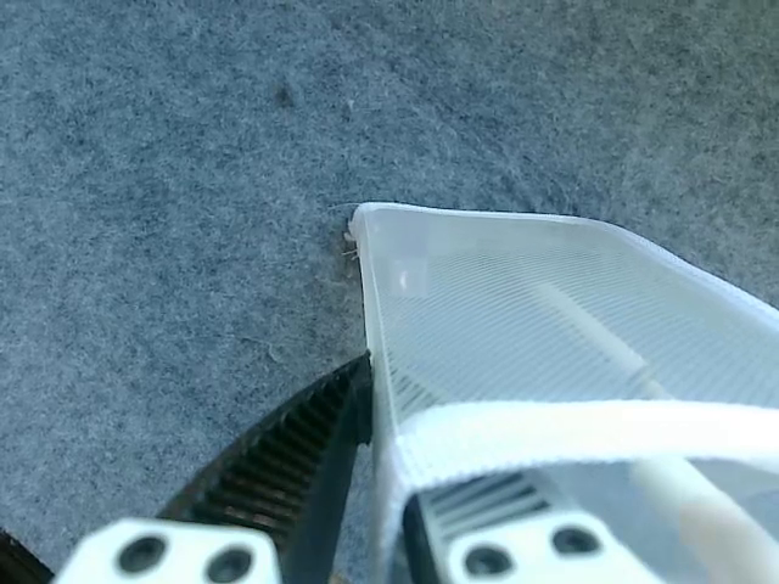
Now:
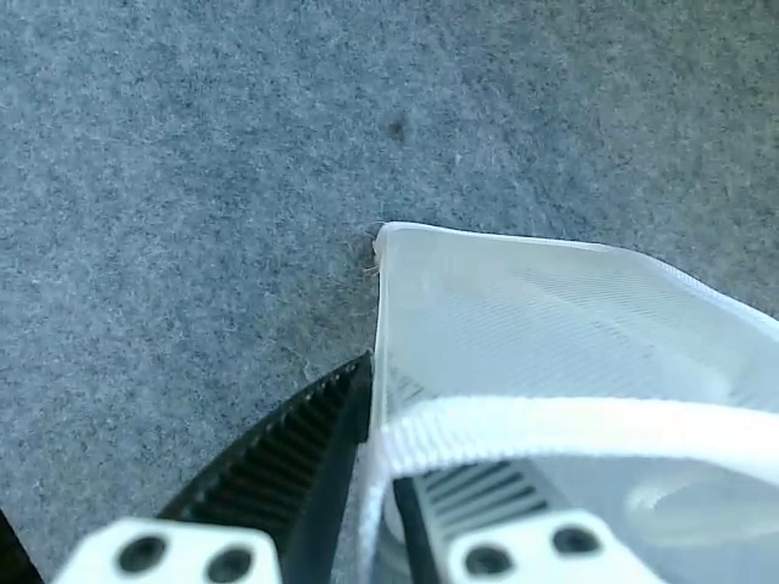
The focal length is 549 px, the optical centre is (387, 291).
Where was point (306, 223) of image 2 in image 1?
[226, 215]
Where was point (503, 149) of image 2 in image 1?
[393, 79]
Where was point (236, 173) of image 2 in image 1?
[146, 190]
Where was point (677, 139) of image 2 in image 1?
[563, 10]
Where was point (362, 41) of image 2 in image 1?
[223, 23]
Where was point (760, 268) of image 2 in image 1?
[685, 110]
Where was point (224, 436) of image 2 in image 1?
[216, 436]
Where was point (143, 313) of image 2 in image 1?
[103, 347]
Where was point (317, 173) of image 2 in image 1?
[221, 164]
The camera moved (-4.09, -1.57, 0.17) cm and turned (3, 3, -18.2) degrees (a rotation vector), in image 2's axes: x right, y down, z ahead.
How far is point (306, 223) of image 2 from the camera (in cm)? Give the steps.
Match in image 1: (226, 215)
Lens distortion: small
Without the rotation = (226, 215) rotated by (-3, -3, 18.2) degrees = (224, 191)
Disparity in x = 224 − 306 = -82 px
Pixels from centre = 224 − 387 = -163 px
Depth = (focal length × move right − pixels from centre × move ahead) / disparity = (549 × (-4.09) − (-163) × 0.17) / (-82) = (-2245.41 − (-27.71)) / (-82) = -2217.7 / (-82) = 27.0 cm
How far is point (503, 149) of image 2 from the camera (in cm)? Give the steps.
Match in image 1: (393, 79)
Lens distortion: small
Without the rotation = (393, 79) rotated by (-3, -3, 18.2) degrees = (425, 119)
Disparity in x = 425 − 503 = -78 px
Pixels from centre = 425 − 387 = 38 px
Depth = (focal length × move right − pixels from centre × move ahead) / disparity = (549 × (-4.09) − 38 × 0.17) / (-78) = (-2245.41 − 6.46) / (-78) = -2251.87 / (-78) = 28.9 cm
